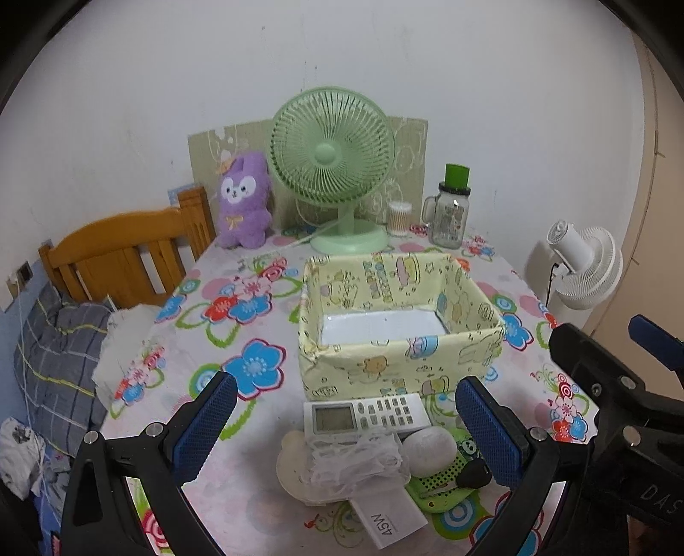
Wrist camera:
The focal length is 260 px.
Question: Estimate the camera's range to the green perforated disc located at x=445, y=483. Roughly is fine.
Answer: Roughly 182 mm.

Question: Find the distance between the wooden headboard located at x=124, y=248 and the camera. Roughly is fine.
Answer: Roughly 602 mm.

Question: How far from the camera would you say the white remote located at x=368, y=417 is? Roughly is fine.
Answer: Roughly 231 mm.

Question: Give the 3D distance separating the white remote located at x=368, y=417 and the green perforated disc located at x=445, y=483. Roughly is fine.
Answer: Roughly 101 mm.

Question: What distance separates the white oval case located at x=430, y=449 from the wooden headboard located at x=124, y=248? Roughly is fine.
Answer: Roughly 918 mm.

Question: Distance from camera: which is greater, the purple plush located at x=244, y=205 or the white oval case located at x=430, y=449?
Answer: The purple plush.

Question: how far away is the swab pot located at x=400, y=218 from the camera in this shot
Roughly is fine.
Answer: Roughly 577 mm.

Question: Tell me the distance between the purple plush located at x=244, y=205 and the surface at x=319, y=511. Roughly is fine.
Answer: Roughly 554 mm.

